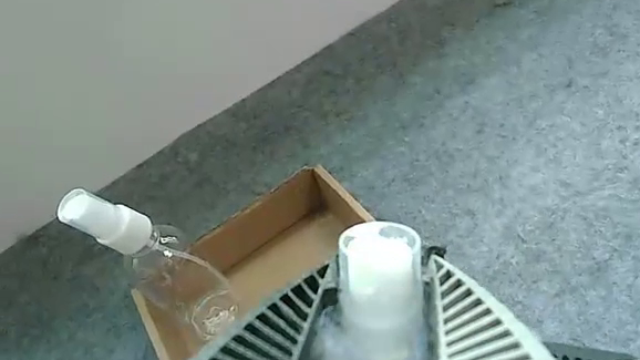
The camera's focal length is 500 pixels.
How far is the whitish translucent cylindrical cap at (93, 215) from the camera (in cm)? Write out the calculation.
Actual span ≈ 4.6 cm
Endpoints: (61, 201), (149, 241)
Span in pixels = √((149 - 61)² + (241 - 201)²) = 97 px
Distance = focal length · actual span / span in pixels = 500 · 4.6 / 97 = 23.7 cm
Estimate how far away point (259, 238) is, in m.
0.375
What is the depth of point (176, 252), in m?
0.290
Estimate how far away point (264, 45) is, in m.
0.482
